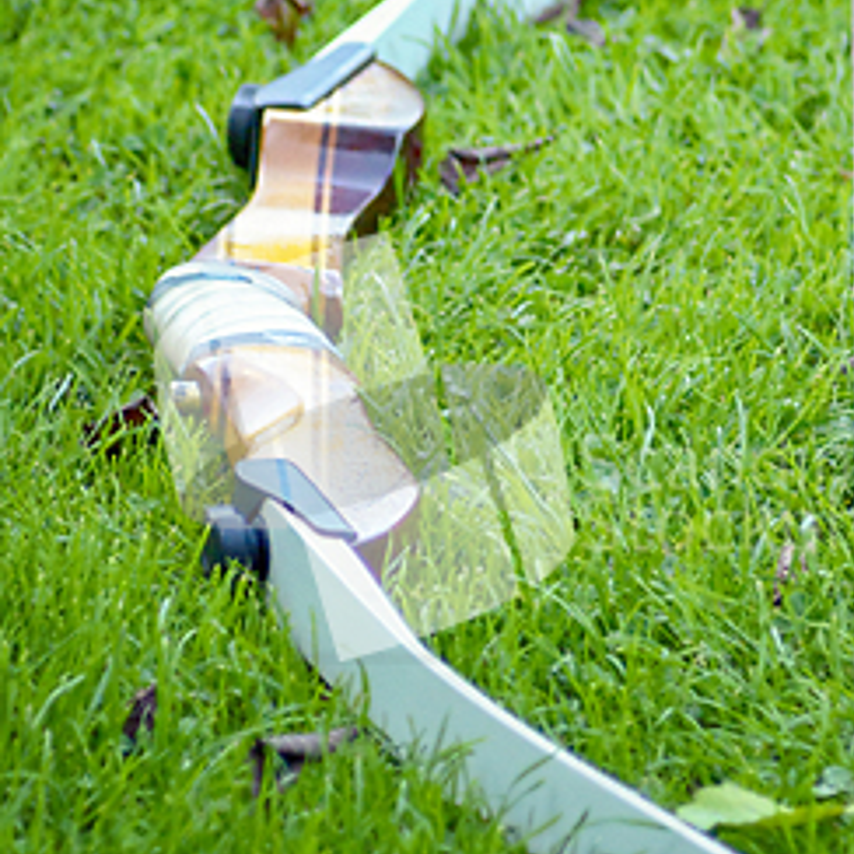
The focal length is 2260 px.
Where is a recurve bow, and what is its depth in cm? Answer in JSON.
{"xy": [369, 488], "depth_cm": 89.3}
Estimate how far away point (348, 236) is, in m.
1.07
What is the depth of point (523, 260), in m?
1.10
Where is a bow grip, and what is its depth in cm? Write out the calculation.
Position in the image: (274, 393)
Endpoints: (166, 274), (400, 526)
Size in pixels = sqrt((400 - 166)^2 + (526 - 274)^2) = 344 px
Physical size ≈ 13.9 cm
Depth = focal length * physical size / size in pixels = 2260 * 13.9 / 344 = 91.3 cm
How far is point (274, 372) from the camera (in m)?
0.91
